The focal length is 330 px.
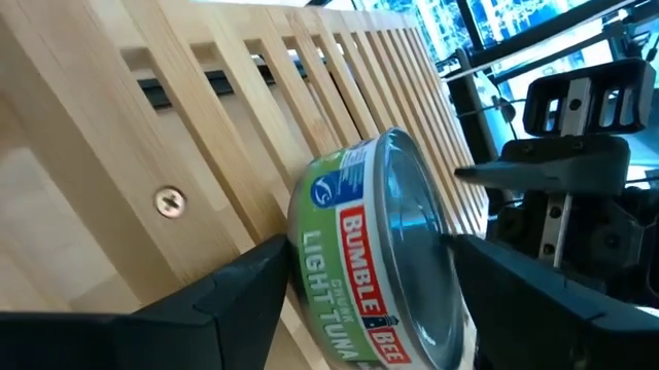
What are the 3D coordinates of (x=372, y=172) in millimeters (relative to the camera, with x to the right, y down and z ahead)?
(11, -4, 91)

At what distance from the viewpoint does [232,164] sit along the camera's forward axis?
10.1 cm

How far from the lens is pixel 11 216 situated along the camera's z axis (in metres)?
0.17

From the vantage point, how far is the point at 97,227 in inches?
3.09

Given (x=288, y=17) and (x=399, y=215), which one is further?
(x=288, y=17)

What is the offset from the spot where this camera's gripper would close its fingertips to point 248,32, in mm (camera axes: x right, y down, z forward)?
(-40, -75, 10)

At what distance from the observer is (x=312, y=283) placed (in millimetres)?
93

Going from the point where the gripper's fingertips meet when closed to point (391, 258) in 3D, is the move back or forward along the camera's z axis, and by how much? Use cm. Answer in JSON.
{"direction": "back", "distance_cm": 2.6}

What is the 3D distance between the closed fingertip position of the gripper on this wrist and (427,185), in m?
0.03

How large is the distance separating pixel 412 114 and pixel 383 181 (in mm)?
169

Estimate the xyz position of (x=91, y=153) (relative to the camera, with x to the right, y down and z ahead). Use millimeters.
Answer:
(-52, -8, 72)

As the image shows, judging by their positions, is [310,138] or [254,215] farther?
[310,138]

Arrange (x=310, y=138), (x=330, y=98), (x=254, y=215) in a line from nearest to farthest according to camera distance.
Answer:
(x=254, y=215) → (x=310, y=138) → (x=330, y=98)

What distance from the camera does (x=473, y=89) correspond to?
808 millimetres

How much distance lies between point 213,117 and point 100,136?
0.106 ft

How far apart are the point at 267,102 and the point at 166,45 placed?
3.7 cm

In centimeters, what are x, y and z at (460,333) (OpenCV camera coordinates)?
(4.2, 4.8, 10.8)

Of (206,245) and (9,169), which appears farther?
(9,169)

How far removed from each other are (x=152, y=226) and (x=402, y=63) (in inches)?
9.17

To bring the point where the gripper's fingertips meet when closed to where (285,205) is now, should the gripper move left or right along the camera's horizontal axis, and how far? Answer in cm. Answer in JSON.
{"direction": "left", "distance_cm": 2.7}

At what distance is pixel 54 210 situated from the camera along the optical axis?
0.621 ft

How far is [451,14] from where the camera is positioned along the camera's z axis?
290.2 cm

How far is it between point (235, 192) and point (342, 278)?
40 millimetres

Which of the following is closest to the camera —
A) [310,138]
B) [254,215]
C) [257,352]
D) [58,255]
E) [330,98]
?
[257,352]

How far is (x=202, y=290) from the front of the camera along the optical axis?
6.5 cm

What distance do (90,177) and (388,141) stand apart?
0.08 metres

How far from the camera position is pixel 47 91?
0.07 meters
